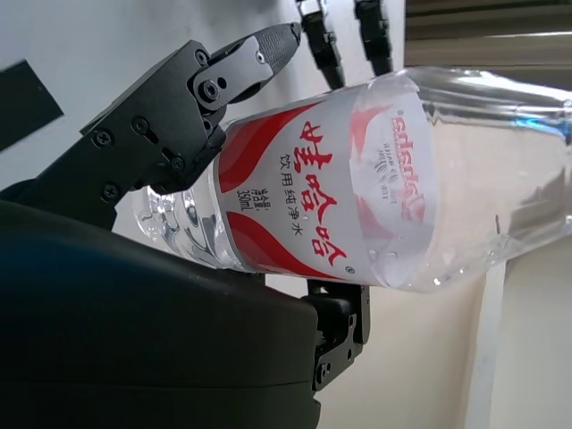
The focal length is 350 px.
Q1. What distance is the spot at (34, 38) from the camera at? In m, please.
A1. 0.179 m

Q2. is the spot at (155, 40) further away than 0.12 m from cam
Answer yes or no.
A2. Yes

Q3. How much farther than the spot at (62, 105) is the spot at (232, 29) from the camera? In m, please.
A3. 0.105 m

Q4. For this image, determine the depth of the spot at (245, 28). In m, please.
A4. 0.315 m

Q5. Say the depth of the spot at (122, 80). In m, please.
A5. 0.226 m

